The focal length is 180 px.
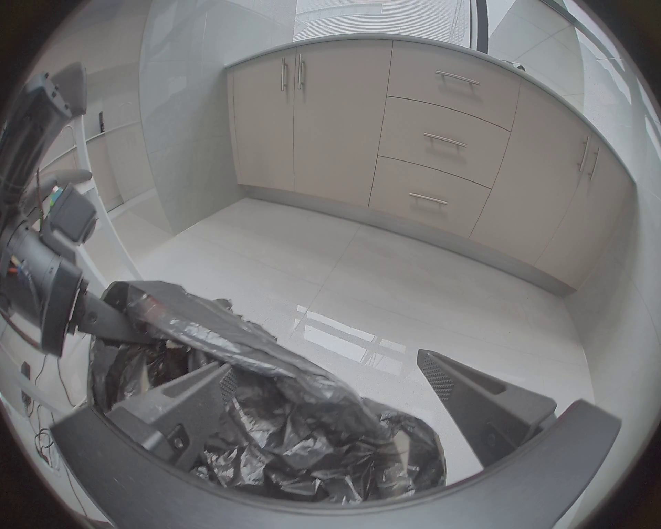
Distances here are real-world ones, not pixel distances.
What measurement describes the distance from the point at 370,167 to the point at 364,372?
0.683 m

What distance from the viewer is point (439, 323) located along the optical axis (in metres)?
0.454

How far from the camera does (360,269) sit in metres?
0.608

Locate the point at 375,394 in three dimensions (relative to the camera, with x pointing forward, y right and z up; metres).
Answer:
(0.315, 0.091, -0.267)

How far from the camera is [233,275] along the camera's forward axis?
544 millimetres

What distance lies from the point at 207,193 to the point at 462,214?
3.910 ft

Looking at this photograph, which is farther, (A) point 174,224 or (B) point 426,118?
(A) point 174,224

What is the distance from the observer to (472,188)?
51.5cm

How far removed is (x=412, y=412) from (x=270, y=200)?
1118mm

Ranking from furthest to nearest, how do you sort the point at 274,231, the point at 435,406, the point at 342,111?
the point at 274,231, the point at 342,111, the point at 435,406

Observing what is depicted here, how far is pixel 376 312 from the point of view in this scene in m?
0.476

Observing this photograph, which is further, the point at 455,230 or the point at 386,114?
the point at 455,230

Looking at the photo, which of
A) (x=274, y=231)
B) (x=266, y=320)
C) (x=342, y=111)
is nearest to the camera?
(x=266, y=320)

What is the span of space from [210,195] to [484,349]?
1.321 m

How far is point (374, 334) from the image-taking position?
1.397 ft

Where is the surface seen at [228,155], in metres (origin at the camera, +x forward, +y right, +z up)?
(0.807, -0.569, 0.610)

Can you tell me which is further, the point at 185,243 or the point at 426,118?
the point at 185,243

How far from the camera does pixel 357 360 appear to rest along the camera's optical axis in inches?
14.67

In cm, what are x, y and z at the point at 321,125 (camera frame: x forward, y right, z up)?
(60.3, -4.1, 55.8)

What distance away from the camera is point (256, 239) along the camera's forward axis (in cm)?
70.7

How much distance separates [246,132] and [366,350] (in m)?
1.071

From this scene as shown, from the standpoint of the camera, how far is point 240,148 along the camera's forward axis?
0.795m

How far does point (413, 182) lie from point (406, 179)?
0.094 ft
